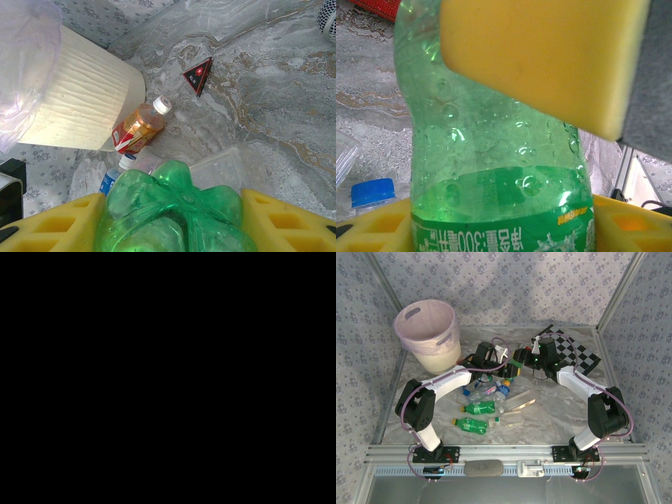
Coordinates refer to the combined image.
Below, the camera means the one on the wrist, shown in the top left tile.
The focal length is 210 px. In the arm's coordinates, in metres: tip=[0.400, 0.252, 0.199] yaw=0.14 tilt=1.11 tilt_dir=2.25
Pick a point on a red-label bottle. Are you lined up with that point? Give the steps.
Red-label bottle: pixel (138, 128)
Where the gripper would land if it went straight down: (171, 203)
Gap right in the picture ≈ -0.200 m
Gap up in the picture ≈ 0.139 m
Picture right, in the arm's axes = (cos(yaw), sin(yaw)) = (cos(0.14), sin(0.14)) = (0.990, 0.140)
Picture up, in the arm's axes = (-sin(yaw), cos(yaw)) = (-0.140, 0.990)
Move = gap right · picture right + gap up · picture up = -0.200 · (0.990, 0.140) + 0.139 · (-0.140, 0.990) = (-0.217, 0.110) m
Target = tip + move = (0.400, 0.252) + (-0.217, 0.110) = (0.183, 0.362) m
Length of the move = √((-0.217)² + 0.110²) = 0.243 m
Lined up (within 0.02 m)? 0.243 ≥ 0.02, so no
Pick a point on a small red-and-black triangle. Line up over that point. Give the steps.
Small red-and-black triangle: pixel (199, 75)
Where the gripper would land if it went straight down: (171, 203)
Gap right in the picture ≈ -0.089 m (measured in the arm's xy plane; from this camera angle, the point appears right of the landing spot)
Gap up in the picture ≈ 0.212 m
Picture right, in the arm's axes = (cos(yaw), sin(yaw)) = (cos(0.14), sin(0.14)) = (0.990, 0.140)
Picture up, in the arm's axes = (-sin(yaw), cos(yaw)) = (-0.140, 0.990)
Move = gap right · picture right + gap up · picture up = -0.089 · (0.990, 0.140) + 0.212 · (-0.140, 0.990) = (-0.118, 0.197) m
Target = tip + move = (0.400, 0.252) + (-0.118, 0.197) = (0.282, 0.449) m
Length of the move = √((-0.118)² + 0.197²) = 0.230 m
Lined up before the move (within 0.02 m)? 0.230 ≥ 0.02, so no
